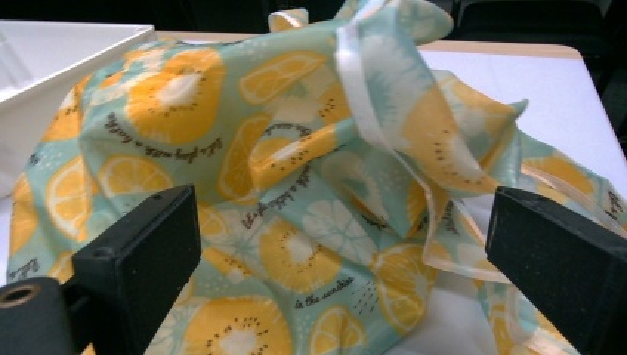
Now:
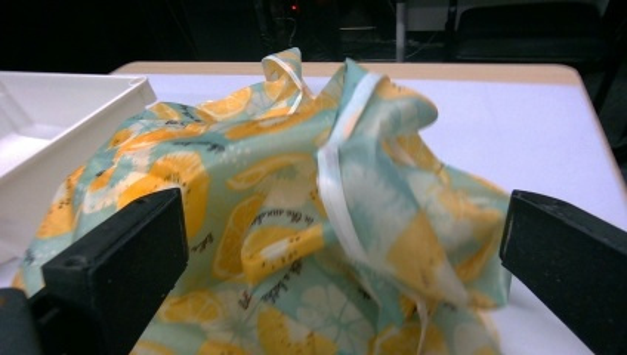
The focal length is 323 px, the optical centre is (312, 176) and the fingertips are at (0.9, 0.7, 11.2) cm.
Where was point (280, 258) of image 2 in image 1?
[290, 159]
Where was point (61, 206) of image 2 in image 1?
[68, 113]
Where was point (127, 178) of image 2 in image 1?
[139, 76]
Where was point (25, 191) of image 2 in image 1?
[26, 121]
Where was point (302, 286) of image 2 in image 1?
[308, 198]
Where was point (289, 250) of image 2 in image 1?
[299, 151]
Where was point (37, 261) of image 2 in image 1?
[42, 161]
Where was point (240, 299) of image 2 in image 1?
[243, 220]
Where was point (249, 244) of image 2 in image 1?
[257, 152]
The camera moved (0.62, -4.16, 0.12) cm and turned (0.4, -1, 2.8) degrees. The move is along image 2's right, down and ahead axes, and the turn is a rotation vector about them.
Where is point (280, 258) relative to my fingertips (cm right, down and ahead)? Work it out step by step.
Match in image 1: (290, 159)
Lens distortion: small
With the camera's turn undone = (290, 159) rotated by (-0.4, 1, -2.8) degrees = (295, 162)
Disparity in y = 162 − 258 = -96 px
Pixels from centre = 162 − 176 = -14 px
Depth = (focal length × move down − pixels from centre × move ahead) / disparity = (323 × (-4.16) − (-14) × 0.12) / (-96) = (-1343.68 − (-1.68)) / (-96) = -1342 / (-96) = 14.0 cm
Right of the camera = (x − centre x) × depth / focal length = (280 − 312) × 14.0 / 323 = -1.4 cm
Down from the camera = (y − centre y) × depth / focal length = (258 − 176) × 14.0 / 323 = 3.6 cm
Offset = (right, down, depth) − fingertips = (-1.4, 3.6, 14.0) − (0.9, 0.7, 11.2) = (-2.3, 2.9, 2.8) cm
Is that point where the fingertips would close? no
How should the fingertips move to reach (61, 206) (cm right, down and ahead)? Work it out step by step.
Match in image 1: (68, 113)
Lens distortion: small
With the camera's turn undone = (68, 113) rotated by (-0.4, 1, -2.8) degrees = (74, 128)
Disparity in y = 128 − 206 = -78 px
Pixels from centre = 128 − 176 = -48 px
Depth = (focal length × move down − pixels from centre × move ahead) / disparity = (323 × (-4.16) − (-48) × 0.12) / (-78) = (-1343.68 − (-5.76)) / (-78) = -1337.92 / (-78) = 17.2 cm
Right of the camera ≈ -13.6 cm
Down from the camera ≈ 1.6 cm
Offset = (right, down, depth) − fingertips = (-13.6, 1.6, 17.2) − (0.9, 0.7, 11.2) = (-14.5, 0.9, 6.0) cm
Is that point where the fingertips would close? no
